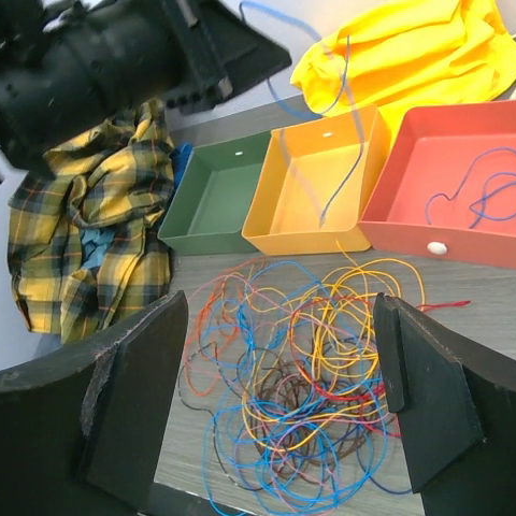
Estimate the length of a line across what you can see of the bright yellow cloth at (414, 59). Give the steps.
True size: about 30.4 cm
Opposite edges: (306, 98), (504, 28)
Apparent size = sqrt((504 - 306)^2 + (98 - 28)^2) = 210 px
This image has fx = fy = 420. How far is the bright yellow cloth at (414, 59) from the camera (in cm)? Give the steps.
Depth = focal length * true size / apparent size = 420 * 30.4 / 210 = 60.8 cm
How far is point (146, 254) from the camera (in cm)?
70.4
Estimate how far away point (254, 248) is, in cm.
64.8
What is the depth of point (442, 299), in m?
0.476
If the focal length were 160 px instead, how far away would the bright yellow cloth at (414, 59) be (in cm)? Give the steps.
Depth = focal length * true size / apparent size = 160 * 30.4 / 210 = 23.2 cm
